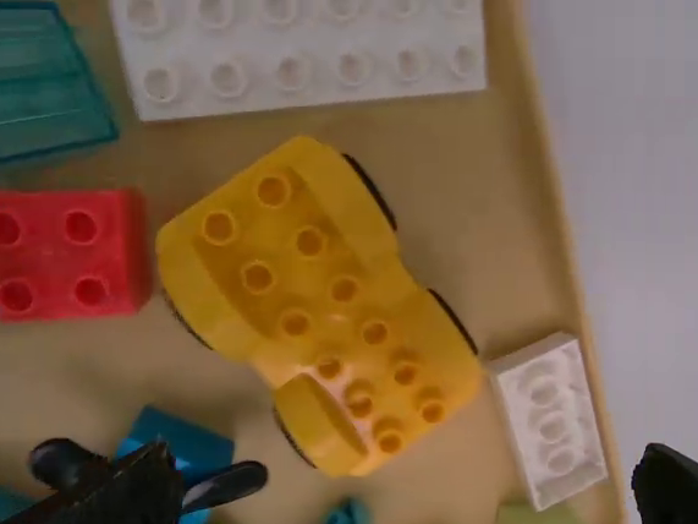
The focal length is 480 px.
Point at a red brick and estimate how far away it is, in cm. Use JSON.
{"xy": [73, 256], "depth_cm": 11.8}
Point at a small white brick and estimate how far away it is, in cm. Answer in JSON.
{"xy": [550, 420], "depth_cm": 17.8}
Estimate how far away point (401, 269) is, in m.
0.141
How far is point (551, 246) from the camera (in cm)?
17.0
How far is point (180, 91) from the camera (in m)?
0.124
